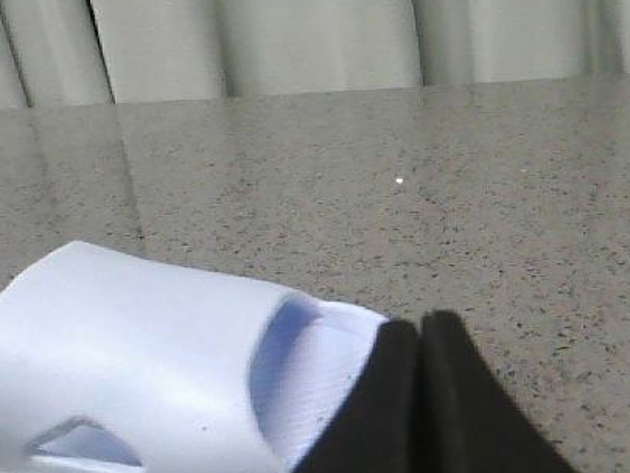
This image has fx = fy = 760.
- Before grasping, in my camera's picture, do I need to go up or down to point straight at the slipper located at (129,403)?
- down
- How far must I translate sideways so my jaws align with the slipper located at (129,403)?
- 7.7 centimeters to the left
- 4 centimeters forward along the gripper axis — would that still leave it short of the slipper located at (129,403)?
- yes
